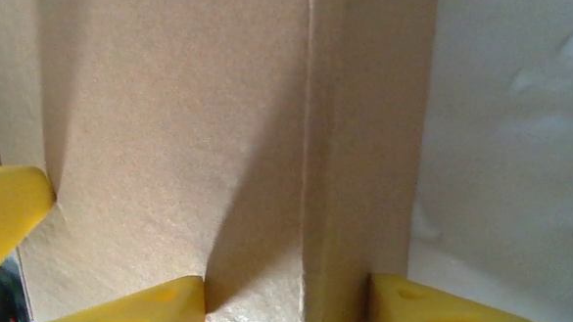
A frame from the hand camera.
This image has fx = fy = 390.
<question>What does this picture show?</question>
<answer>It shows a close-up of brown cardboard beside a pale surface, with yellow gripper fingers at the edges of the view.</answer>
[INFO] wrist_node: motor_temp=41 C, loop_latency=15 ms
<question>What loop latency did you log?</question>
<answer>The logged loop latency was 15 ms.</answer>
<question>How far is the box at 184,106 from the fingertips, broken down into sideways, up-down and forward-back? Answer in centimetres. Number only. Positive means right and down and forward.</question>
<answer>-2.1, -4.5, +0.8</answer>
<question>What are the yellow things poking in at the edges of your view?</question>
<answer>They look like the fingers of my own gripper.</answer>
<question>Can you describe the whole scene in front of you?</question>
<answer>A brown cardboard surface with a raised fold or edge running down it fills most of the view, with shadows falling across it. To the right is a pale, slightly wrinkled surface. My yellow gripper fingers show along the left and bottom edges.</answer>
